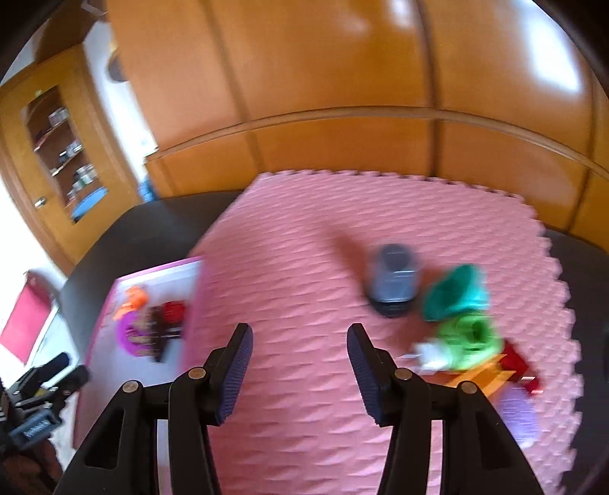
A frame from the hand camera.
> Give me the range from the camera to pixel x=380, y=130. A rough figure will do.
349 mm
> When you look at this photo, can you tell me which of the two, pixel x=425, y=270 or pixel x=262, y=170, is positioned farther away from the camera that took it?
pixel x=262, y=170
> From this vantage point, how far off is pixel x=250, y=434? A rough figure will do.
161 mm
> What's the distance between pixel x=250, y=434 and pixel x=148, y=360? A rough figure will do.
157 mm
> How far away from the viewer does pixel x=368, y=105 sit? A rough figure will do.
321 mm
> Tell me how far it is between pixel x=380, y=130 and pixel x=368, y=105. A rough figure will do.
51 mm
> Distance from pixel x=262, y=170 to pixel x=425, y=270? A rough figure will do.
424 mm
